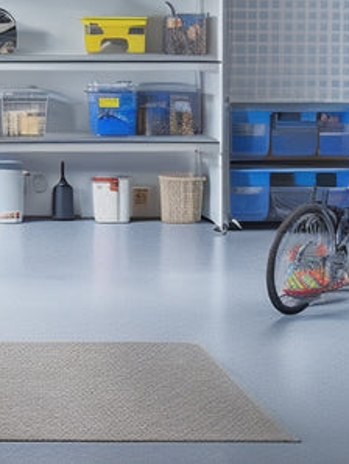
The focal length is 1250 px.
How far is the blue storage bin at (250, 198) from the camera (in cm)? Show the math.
Edges: (248, 168), (248, 222)
Real size: about 38.0 cm
Size in pixels = 222 - 168 = 54 px
Depth = focal length * real size / size in pixels = 1250 * 38.0 / 54 = 879.6 cm
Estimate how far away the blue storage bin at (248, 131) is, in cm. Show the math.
Edges: (251, 104), (251, 157)
Real size: about 37.0 cm
Size in pixels = 157 - 104 = 53 px
Depth = focal length * real size / size in pixels = 1250 * 37.0 / 53 = 872.6 cm
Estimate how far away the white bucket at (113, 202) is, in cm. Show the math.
Edges: (110, 176), (110, 223)
Real size: about 33.9 cm
Size in pixels = 223 - 176 = 47 px
Depth = focal length * real size / size in pixels = 1250 * 33.9 / 47 = 901.6 cm
